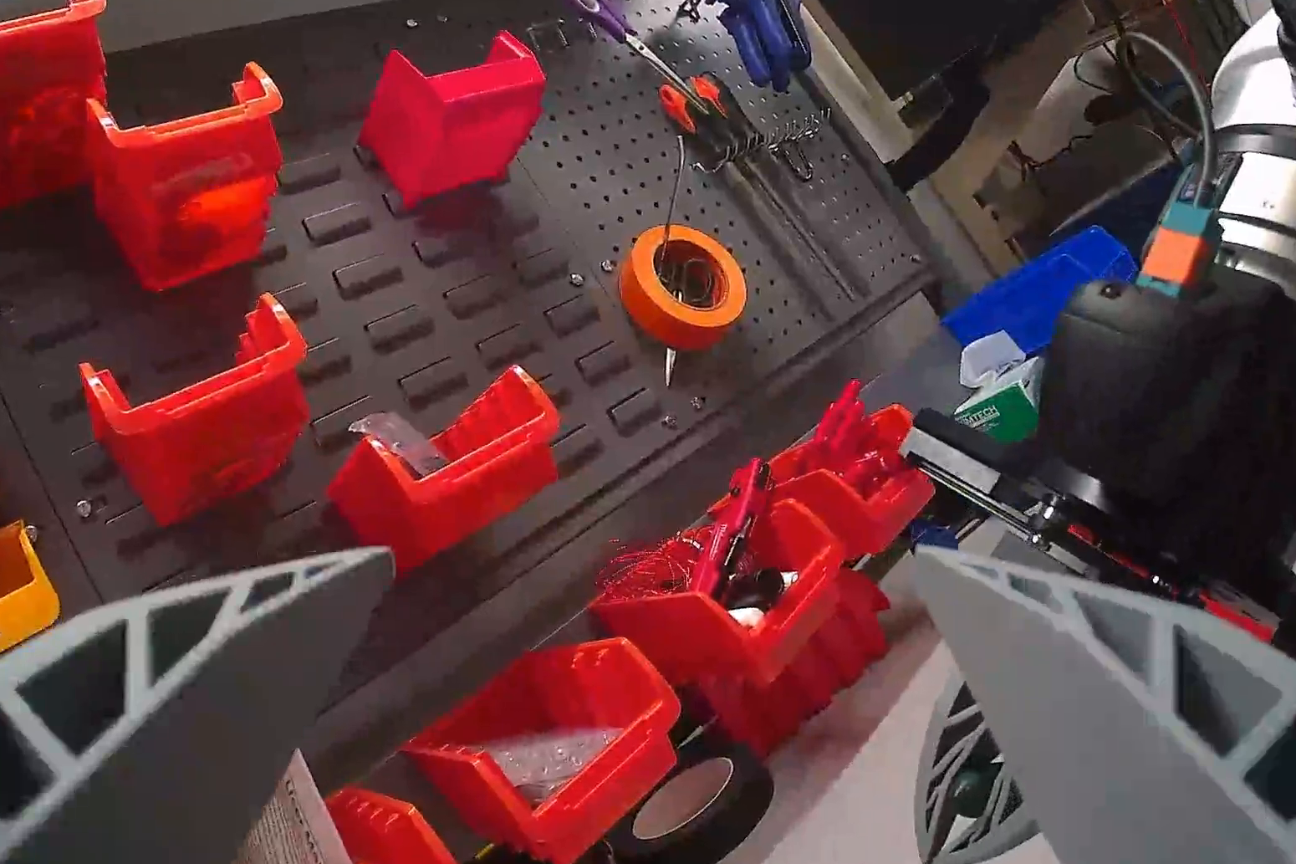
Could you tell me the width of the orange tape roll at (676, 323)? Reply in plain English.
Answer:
A grasp on the orange tape roll at (676, 323) requires a jaw opening of about 11.5cm.
